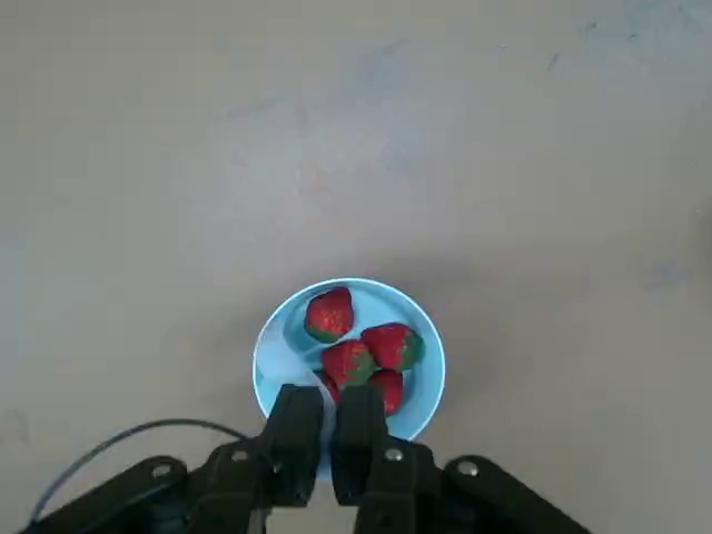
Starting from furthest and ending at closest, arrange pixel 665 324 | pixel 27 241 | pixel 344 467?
pixel 665 324 > pixel 27 241 > pixel 344 467

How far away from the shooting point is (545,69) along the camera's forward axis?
302 mm

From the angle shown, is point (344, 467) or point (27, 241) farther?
point (27, 241)

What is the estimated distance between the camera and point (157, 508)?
3.61 inches

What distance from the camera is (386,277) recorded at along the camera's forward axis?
12.21 inches

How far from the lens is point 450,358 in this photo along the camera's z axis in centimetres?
31.9

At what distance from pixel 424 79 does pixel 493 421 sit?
256 millimetres

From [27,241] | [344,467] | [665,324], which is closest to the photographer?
[344,467]

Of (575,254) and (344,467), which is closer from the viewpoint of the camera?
(344,467)

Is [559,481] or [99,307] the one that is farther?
[559,481]

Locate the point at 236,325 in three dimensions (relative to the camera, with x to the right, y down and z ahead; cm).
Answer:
(-8.8, 3.8, 30.7)

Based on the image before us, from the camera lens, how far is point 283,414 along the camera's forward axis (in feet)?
0.406

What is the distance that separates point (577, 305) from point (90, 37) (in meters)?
0.389

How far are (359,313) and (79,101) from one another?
0.776 ft

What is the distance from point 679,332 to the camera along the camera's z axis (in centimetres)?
32.8

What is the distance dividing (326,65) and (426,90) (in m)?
0.071

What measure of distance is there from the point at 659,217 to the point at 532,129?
0.118 m

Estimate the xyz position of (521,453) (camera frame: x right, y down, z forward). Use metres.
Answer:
(0.125, 0.141, 0.331)

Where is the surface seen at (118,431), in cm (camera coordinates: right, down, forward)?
(-17.5, 11.6, 31.0)

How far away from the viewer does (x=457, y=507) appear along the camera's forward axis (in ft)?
0.316

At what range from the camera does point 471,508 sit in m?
0.094

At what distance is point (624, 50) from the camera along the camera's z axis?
0.304 m

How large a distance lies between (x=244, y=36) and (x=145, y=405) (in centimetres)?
26.8
